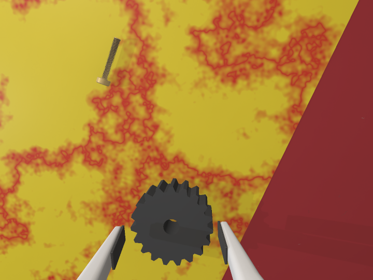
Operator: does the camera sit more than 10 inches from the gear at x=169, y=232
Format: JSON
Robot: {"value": false}
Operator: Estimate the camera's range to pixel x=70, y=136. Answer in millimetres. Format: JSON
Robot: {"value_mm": 190}
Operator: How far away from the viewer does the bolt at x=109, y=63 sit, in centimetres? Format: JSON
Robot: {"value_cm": 17.5}
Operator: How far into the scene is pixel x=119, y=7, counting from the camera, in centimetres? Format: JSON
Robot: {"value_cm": 17.6}
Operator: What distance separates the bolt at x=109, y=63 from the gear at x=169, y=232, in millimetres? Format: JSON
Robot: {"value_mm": 128}
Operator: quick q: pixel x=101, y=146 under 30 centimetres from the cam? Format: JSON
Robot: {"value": true}
